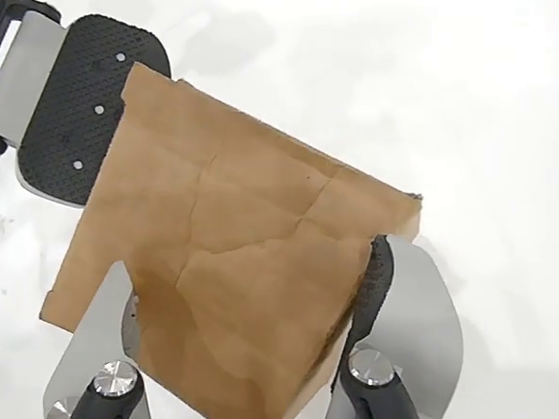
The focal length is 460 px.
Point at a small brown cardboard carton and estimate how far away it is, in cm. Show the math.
Position in the image: (235, 231)
Edge pixels: (160, 384), (282, 133)
Apparent size = √((282 - 160)² + (384 - 133)²) = 279 px
True size ≈ 7.4 cm
Distance from the camera = focal length × true size / apparent size = 460 × 7.4 / 279 = 12.2 cm
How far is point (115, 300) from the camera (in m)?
0.11
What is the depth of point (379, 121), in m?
0.21
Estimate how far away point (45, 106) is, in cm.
13.2
